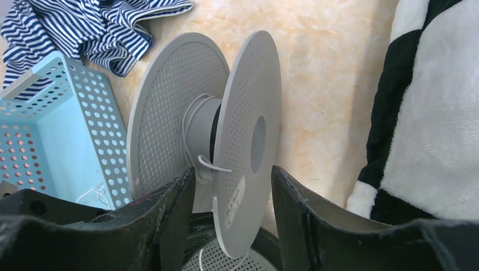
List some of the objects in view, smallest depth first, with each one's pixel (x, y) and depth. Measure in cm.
black and white cushion: [422, 145], 17.3 cm
striped cloth: [108, 33], 41.8 cm
light blue plastic basket: [65, 141], 44.7 cm

